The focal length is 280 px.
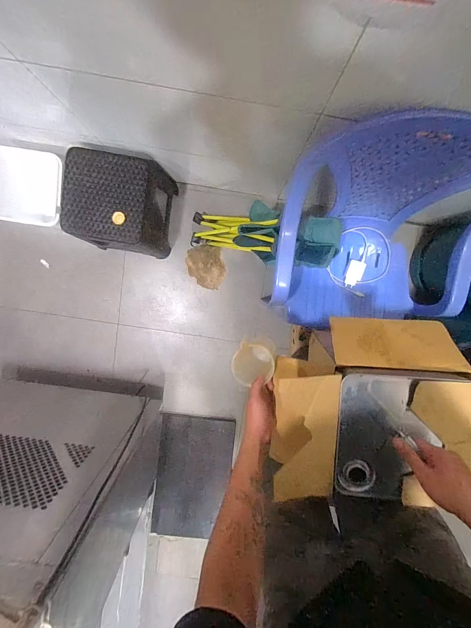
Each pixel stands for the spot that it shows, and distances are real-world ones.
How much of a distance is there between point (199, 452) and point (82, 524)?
726mm

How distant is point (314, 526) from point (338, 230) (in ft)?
2.204

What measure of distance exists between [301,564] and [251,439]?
0.220 meters

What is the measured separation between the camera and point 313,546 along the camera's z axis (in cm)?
51.8

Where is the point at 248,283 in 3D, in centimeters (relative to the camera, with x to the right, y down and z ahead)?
(5.5, -12.7, 118.5)

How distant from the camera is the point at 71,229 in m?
0.893

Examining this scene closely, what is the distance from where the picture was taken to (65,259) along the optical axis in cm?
120.0

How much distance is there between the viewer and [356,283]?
0.875 m

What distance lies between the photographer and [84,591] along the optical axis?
58.5cm

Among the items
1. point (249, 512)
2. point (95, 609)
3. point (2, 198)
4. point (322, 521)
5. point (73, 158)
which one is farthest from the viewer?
point (2, 198)

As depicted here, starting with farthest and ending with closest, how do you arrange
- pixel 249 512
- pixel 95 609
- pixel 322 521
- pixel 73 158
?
pixel 73 158
pixel 95 609
pixel 322 521
pixel 249 512

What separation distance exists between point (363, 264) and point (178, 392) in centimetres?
87.7

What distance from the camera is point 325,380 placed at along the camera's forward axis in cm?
50.6

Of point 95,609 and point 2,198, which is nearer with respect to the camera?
point 95,609

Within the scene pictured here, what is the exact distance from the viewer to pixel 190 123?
3.145 ft

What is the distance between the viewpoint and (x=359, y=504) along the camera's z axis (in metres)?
0.556

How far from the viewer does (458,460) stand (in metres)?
0.418

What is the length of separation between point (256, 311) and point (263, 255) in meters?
0.383

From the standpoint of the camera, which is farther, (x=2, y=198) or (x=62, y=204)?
(x=2, y=198)

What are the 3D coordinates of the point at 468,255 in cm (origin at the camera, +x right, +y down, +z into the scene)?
(57.2, -14.4, 68.8)

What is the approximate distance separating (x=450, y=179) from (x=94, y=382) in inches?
54.92

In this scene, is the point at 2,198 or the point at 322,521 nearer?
the point at 322,521

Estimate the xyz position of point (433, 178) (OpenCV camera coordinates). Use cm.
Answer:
(44.9, -30.7, 63.7)
